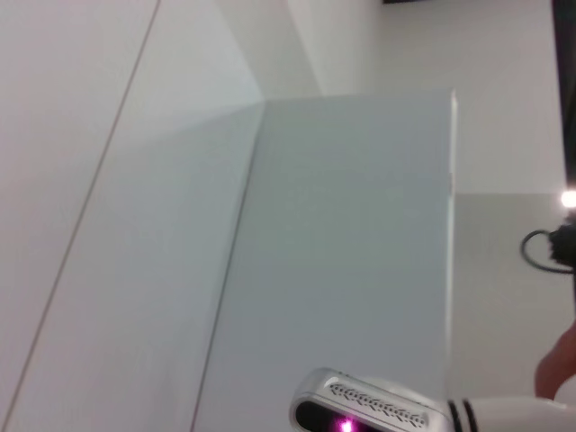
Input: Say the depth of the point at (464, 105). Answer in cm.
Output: Maybe 206.1 cm.
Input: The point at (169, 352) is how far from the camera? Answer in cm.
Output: Around 81.4 cm.
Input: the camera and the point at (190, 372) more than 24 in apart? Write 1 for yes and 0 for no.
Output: 1
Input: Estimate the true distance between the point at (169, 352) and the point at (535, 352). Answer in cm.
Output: I get 123.6 cm.
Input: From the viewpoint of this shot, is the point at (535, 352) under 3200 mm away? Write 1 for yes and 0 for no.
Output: 1
